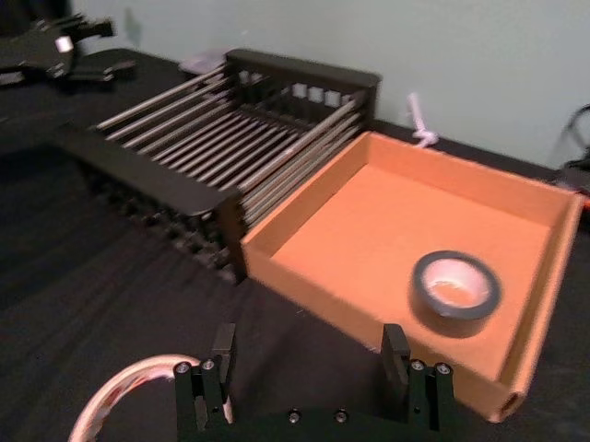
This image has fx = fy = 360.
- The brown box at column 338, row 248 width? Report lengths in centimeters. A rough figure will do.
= 20
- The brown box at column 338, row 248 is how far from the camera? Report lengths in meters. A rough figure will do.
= 0.32
